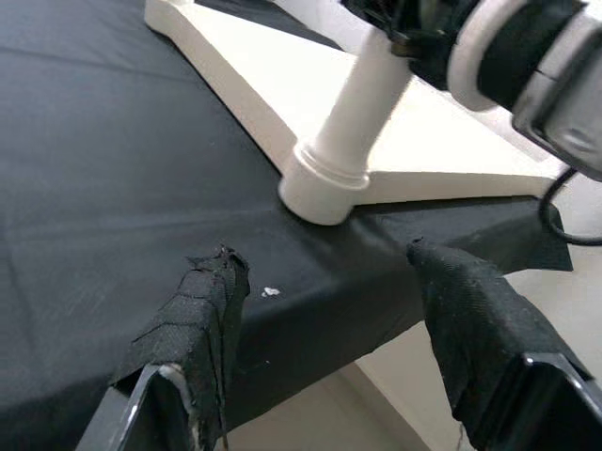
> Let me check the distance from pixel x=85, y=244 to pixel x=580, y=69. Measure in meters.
Approx. 0.217m
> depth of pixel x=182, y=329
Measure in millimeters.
Approx. 67mm
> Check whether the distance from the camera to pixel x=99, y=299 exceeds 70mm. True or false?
True
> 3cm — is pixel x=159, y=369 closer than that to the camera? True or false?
False
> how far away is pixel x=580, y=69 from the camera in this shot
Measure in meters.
Approx. 0.147m
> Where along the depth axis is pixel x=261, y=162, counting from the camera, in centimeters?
Approx. 28.8cm
